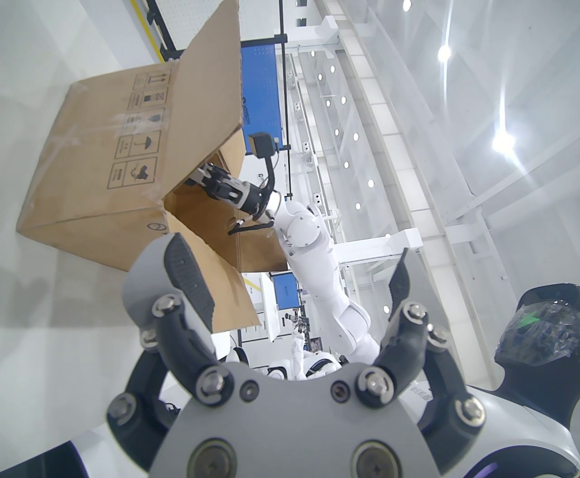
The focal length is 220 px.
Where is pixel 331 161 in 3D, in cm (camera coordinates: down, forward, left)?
(-247.4, 692.5, -112.8)

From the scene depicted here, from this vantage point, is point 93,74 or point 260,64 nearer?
point 93,74

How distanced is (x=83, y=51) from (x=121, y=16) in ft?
5.823

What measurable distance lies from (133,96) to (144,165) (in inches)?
4.56

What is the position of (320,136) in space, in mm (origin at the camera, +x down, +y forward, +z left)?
(-3319, 6960, -799)

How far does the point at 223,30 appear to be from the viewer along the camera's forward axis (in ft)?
0.676

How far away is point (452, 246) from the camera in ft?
14.976

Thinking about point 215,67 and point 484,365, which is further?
point 484,365

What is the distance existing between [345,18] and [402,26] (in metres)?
2.164

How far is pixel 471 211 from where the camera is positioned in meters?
4.167

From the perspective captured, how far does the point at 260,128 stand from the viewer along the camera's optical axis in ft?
9.297

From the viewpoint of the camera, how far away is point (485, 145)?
12.071 feet

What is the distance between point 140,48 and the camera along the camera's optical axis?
1.508 meters

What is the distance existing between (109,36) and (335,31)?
658.3 centimetres

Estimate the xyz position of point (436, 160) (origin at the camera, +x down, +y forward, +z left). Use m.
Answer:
(-1.693, 4.567, -3.024)

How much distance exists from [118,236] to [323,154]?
7294 millimetres

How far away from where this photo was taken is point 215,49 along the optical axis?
0.208 meters

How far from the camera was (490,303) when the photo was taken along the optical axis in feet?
13.447

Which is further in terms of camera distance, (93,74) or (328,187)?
(328,187)

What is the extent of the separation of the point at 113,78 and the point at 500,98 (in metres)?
5.125

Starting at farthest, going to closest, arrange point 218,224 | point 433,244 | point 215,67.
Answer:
point 433,244
point 218,224
point 215,67

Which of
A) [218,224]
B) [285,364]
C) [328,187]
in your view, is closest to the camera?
[218,224]

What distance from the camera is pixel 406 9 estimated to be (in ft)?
14.019
